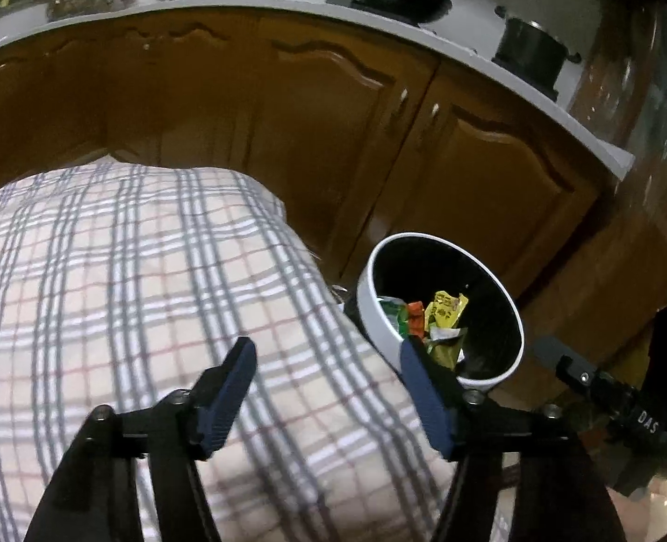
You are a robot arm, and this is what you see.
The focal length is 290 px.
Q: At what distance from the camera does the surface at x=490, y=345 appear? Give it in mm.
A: Looks like 314 millimeters.
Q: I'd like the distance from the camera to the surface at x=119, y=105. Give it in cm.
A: I'd say 83.6 centimeters.
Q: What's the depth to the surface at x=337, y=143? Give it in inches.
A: That's 25.0 inches.
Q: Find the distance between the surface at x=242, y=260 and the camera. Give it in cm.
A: The camera is 25.6 centimeters from the surface at x=242, y=260.
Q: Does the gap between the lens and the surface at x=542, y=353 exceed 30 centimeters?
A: No.
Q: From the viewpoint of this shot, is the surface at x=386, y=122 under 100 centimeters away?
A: Yes.
